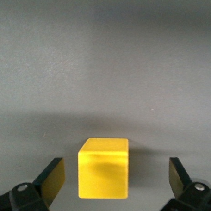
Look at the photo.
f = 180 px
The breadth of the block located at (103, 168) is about 50 millimeters.
